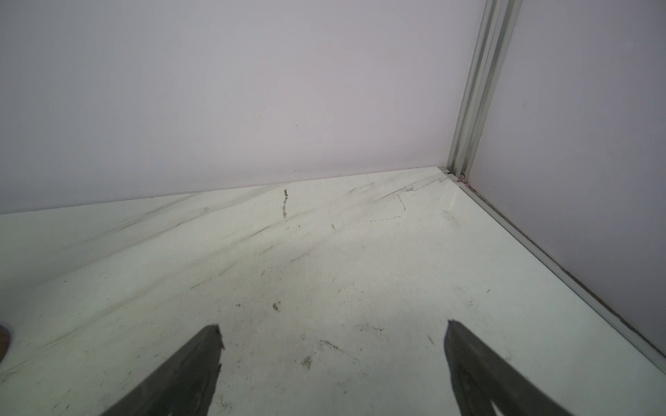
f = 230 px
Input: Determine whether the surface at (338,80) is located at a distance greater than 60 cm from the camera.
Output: no
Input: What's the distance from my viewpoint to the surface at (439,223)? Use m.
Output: Estimated at 0.308 m.
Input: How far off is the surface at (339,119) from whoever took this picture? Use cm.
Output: Depth: 39.5 cm.
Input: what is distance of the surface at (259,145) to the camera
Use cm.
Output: 39.8 cm or so.
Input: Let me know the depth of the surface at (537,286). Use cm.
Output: I'd estimate 22.9 cm.
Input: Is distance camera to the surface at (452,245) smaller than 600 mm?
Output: yes
